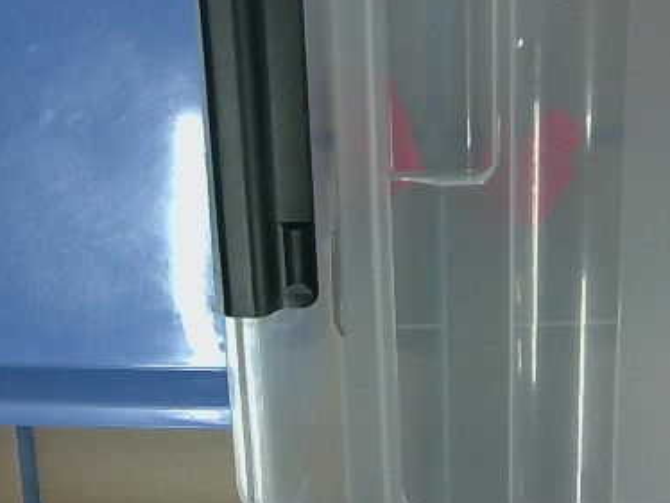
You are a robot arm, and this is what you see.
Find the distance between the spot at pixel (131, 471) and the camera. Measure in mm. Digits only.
499
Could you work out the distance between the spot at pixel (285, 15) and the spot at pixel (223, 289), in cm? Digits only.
9.3
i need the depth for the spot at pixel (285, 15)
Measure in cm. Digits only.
26.8
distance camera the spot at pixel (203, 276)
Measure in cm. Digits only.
46.7
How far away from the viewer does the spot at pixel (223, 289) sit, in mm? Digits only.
285
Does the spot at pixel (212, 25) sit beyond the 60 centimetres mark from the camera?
Nope.
